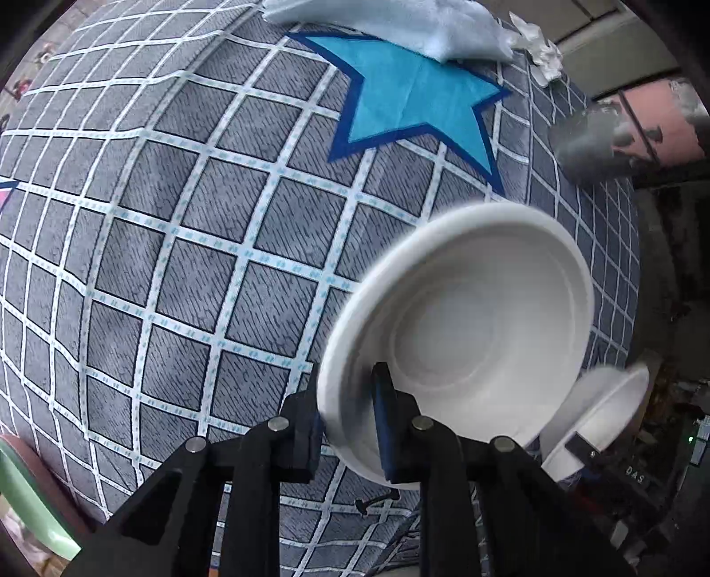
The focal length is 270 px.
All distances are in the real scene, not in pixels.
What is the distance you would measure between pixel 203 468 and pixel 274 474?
0.020m

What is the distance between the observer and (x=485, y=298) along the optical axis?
13.0cm

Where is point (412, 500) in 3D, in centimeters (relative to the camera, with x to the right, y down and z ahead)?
(4.7, 14.3, 15.6)

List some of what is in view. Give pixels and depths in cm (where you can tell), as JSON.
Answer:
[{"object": "grey checked cloth", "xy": [177, 248], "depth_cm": 11.3}, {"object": "pale rumpled fabric", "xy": [399, 22]}]

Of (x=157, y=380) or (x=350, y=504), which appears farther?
(x=350, y=504)

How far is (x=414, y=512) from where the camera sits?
0.517 feet

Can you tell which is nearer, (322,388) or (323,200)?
(322,388)

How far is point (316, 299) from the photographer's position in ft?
0.433

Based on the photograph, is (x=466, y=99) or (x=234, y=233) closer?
(x=234, y=233)

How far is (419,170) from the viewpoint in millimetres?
140

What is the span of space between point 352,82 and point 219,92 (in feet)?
0.260

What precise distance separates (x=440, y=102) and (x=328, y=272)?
0.140 m

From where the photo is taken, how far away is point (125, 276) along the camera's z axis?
0.106 meters

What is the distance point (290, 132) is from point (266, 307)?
9.3 cm

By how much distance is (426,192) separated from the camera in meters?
0.142

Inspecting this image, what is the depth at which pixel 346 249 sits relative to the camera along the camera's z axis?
134 millimetres

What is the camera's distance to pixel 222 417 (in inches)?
4.87

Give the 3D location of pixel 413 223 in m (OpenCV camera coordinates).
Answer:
(0.036, -0.043, 0.141)
